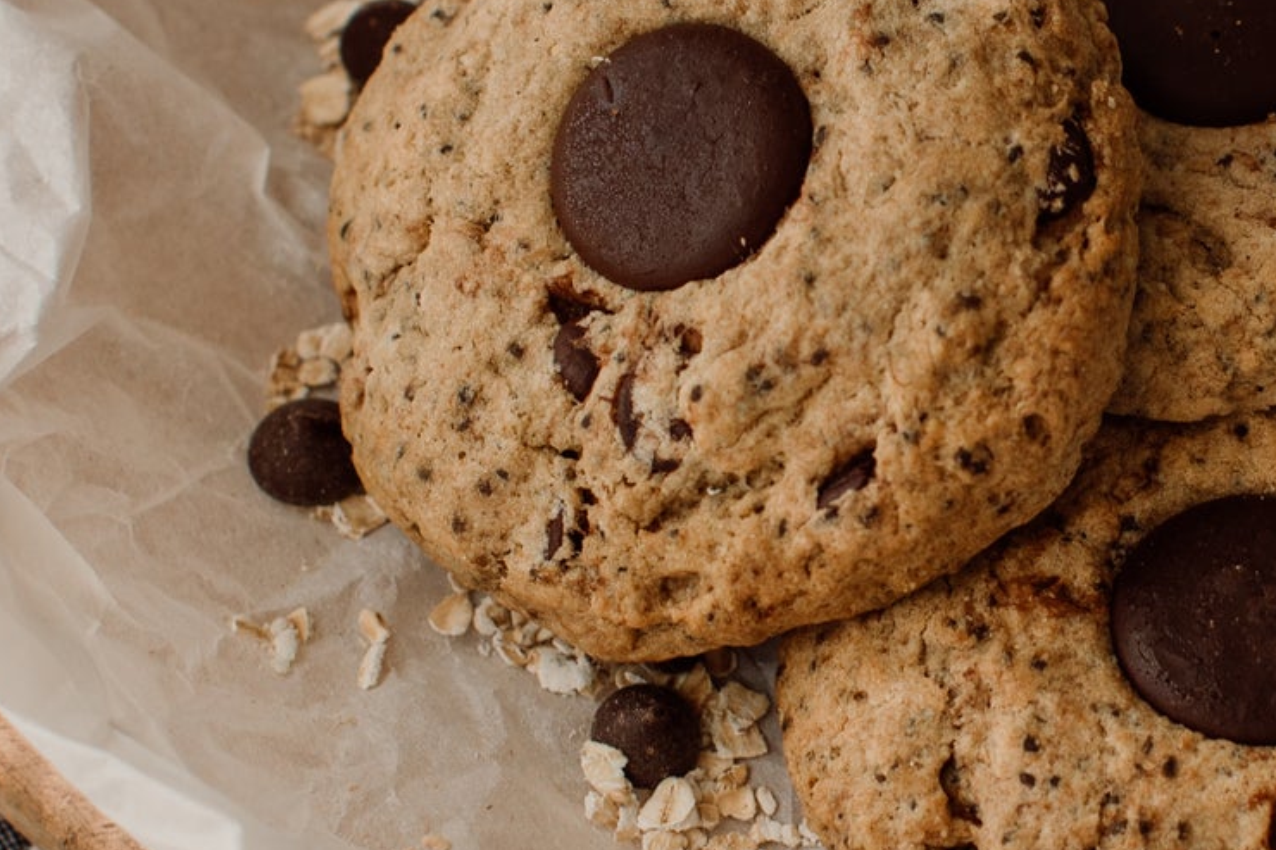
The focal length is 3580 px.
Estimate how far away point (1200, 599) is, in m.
0.331
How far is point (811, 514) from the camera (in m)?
0.320
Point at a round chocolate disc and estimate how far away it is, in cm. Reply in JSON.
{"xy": [678, 157], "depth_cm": 32.4}
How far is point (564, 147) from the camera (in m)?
0.331
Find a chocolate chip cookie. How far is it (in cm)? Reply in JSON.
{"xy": [1242, 737], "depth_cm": 32.9}
